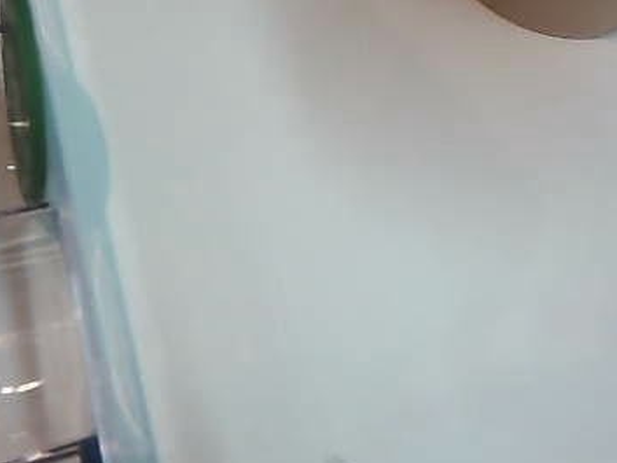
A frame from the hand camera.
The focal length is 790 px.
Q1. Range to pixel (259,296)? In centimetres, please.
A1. Approximately 14.9 cm.

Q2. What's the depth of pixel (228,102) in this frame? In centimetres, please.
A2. It's roughly 16.6 cm from the lens.

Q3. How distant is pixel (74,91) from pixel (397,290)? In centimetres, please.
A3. The distance is about 7.7 cm.

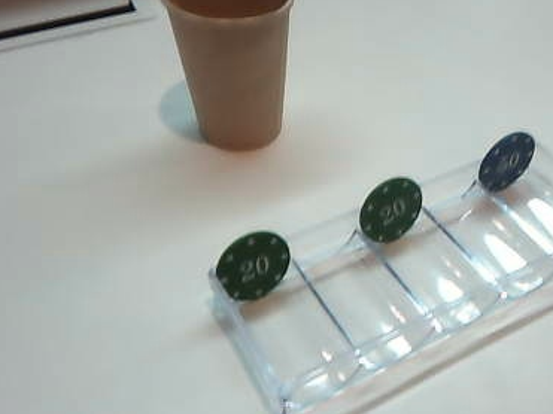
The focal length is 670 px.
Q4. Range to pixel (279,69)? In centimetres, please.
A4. Approximately 39.0 cm.

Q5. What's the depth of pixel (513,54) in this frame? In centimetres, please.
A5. It's roughly 49.5 cm from the lens.

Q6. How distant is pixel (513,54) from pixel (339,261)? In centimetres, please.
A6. The distance is about 24.6 cm.

